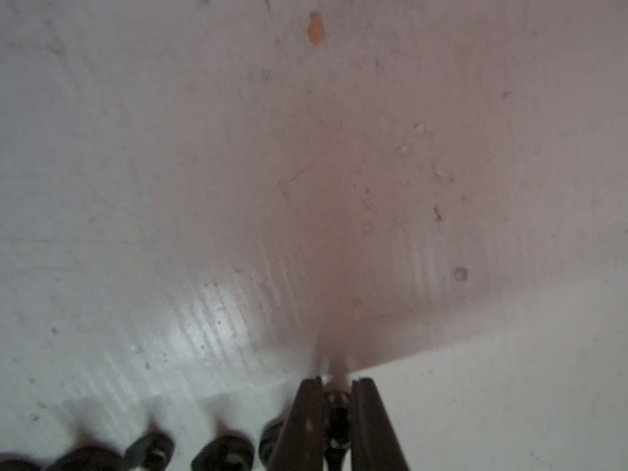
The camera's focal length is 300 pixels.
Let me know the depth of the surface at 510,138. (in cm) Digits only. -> 8.0
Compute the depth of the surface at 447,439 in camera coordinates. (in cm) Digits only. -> 11.9
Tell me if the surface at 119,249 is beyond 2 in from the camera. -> yes
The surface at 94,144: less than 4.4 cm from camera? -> no
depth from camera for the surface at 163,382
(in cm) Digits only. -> 10.9
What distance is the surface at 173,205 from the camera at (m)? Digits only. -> 0.088
